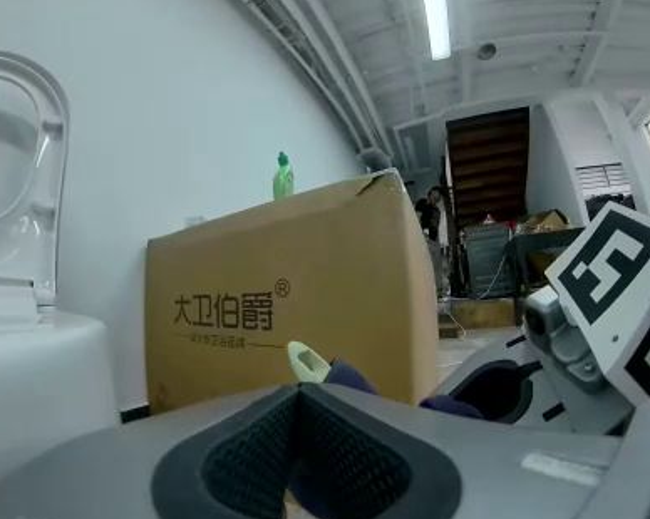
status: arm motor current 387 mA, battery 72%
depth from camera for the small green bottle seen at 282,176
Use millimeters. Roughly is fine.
673 mm
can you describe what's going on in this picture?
a large cardboard box with chinese writing stands by a pale wall, with a white toilet on the left and a green bottle showing above the box. gripper parts fill the bottom of the view, and there's a black and white square marker on the right. in the background a person in dark clothes is near a wooden staircase and some clutter, under a white ceiling with exposed pipes.
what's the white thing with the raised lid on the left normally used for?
it looks like a toilet, which people use to relieve themselves.
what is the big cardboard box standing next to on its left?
a white toilet with its lid up
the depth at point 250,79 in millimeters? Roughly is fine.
1384 mm
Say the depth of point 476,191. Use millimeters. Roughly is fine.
3798 mm
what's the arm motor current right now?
387 mA
